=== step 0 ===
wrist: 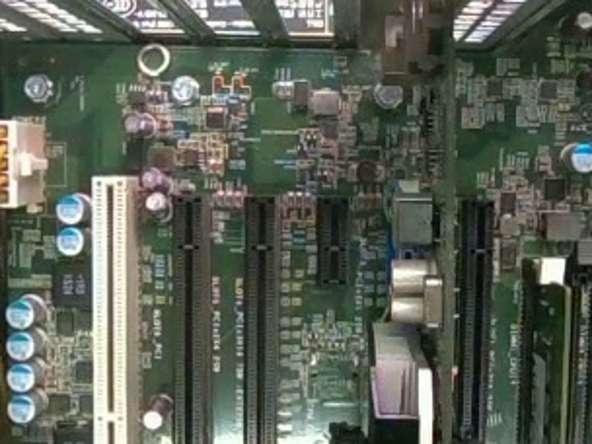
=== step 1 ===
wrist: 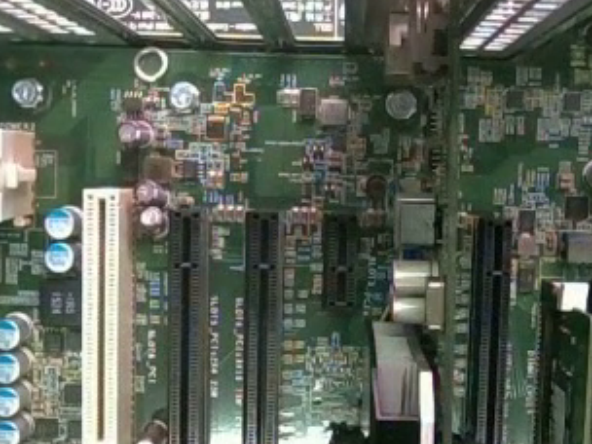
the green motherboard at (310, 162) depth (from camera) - 0.209 m
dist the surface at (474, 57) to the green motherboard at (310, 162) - 0.053 m
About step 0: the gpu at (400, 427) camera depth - 0.132 m
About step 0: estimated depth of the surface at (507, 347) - 0.223 m
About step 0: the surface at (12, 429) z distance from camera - 0.231 m
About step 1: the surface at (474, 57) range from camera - 0.204 m
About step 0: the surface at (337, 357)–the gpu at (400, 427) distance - 0.094 m
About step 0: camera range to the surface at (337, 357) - 0.226 m
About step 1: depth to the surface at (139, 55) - 0.210 m
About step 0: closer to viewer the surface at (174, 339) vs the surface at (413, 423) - the surface at (413, 423)
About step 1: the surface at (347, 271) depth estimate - 0.208 m
